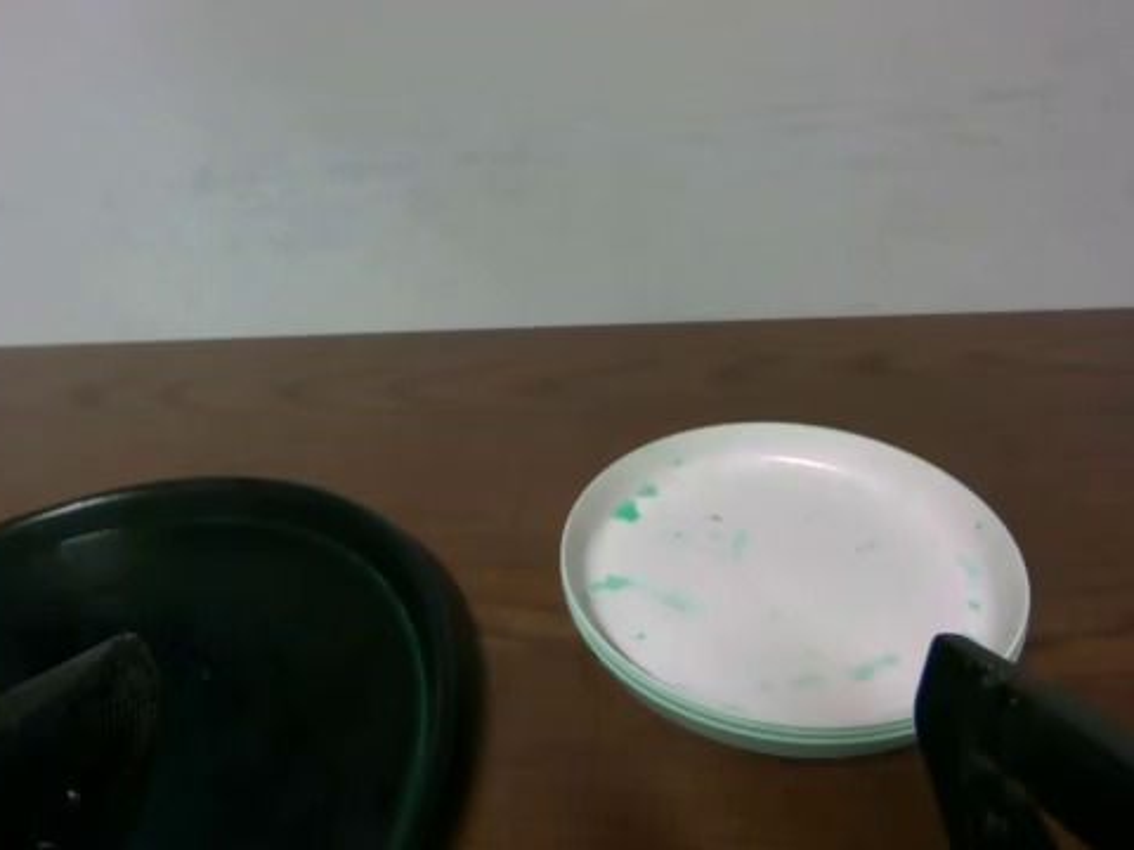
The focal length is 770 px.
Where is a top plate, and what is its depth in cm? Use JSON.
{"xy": [794, 574], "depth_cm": 33.0}
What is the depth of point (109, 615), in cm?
37.4
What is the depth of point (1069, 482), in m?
0.376
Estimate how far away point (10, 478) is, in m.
0.514
